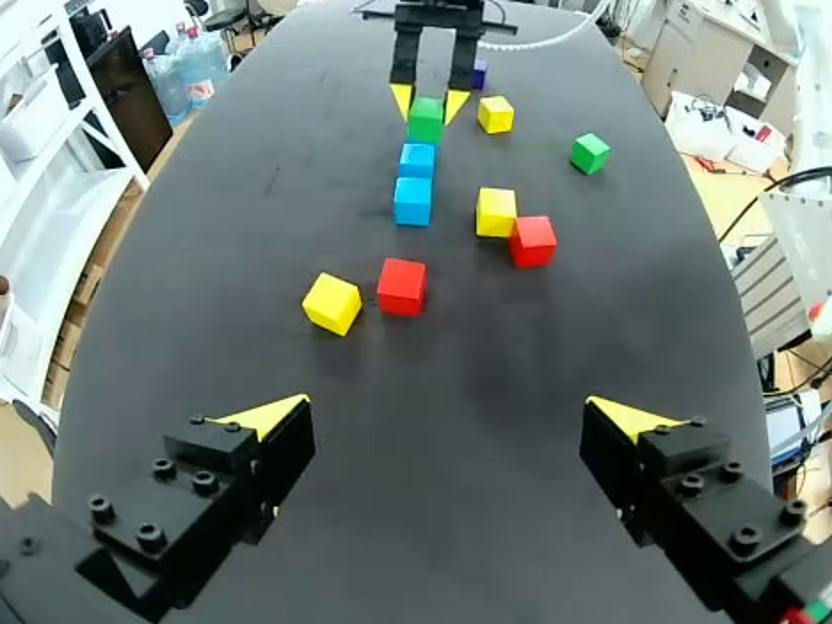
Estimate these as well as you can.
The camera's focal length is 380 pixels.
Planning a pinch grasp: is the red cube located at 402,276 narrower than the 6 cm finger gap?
yep
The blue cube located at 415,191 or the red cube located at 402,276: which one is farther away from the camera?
the blue cube
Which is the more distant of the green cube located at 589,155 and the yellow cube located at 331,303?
the green cube
